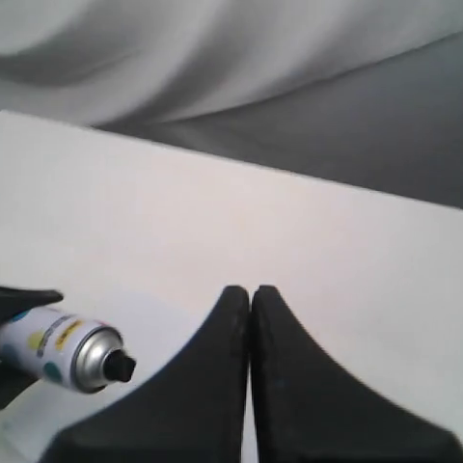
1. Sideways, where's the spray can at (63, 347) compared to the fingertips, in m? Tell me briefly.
Should be 0.144 metres to the left.
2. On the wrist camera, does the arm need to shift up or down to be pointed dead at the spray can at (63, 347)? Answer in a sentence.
Move the hand down.
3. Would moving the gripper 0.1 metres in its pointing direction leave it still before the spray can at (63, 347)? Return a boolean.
True
